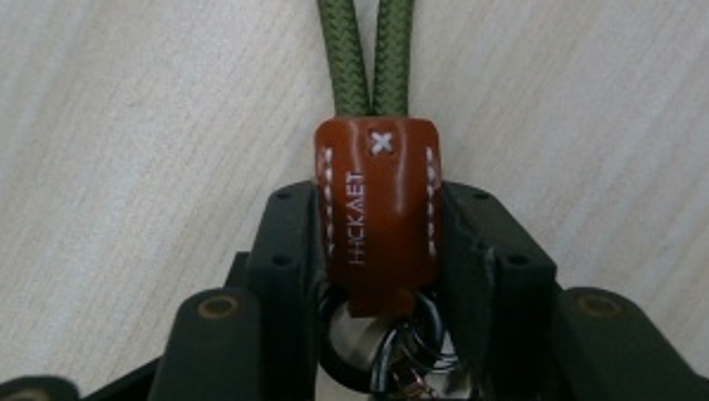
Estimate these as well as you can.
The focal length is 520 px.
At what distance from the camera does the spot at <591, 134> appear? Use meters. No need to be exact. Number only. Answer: 0.11
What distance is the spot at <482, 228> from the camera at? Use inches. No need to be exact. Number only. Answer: 3
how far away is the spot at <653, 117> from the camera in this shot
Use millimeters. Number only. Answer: 111
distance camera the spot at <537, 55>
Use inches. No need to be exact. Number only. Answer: 4
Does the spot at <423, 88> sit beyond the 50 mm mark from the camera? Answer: yes
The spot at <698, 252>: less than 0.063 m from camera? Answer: no
